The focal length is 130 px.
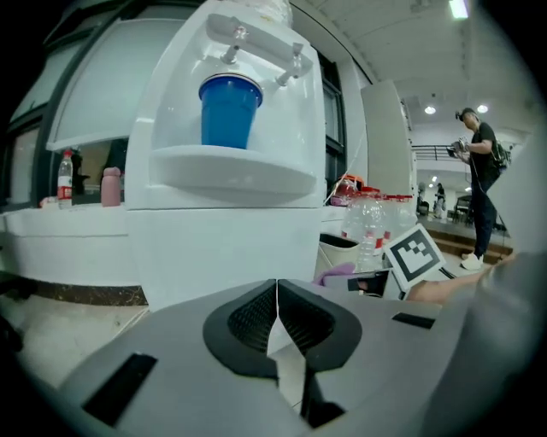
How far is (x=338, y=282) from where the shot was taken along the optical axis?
19.1 cm

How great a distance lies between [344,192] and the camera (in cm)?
106.6

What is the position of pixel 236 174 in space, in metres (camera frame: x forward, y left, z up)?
(0.123, 0.038, 0.044)

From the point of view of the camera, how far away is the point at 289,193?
0.609 ft

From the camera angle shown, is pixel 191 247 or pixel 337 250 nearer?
pixel 191 247

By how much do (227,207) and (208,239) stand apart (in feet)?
0.137

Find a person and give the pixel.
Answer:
(475, 184)

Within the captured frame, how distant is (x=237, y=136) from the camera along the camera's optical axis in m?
0.111

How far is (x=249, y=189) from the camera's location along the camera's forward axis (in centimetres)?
14.6

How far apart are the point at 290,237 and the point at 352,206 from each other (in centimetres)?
67.2

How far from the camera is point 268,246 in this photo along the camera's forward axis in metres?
0.181

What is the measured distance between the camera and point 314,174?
184mm

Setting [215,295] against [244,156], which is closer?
[215,295]

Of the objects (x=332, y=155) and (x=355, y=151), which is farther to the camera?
(x=332, y=155)

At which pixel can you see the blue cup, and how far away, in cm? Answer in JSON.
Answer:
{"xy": [229, 108], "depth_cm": 9.7}

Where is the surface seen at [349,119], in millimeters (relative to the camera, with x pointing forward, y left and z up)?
(1163, -867, 1143)

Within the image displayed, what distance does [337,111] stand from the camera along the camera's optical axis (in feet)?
3.980

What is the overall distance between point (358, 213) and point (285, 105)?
0.671 meters

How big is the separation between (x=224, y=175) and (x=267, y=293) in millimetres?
112
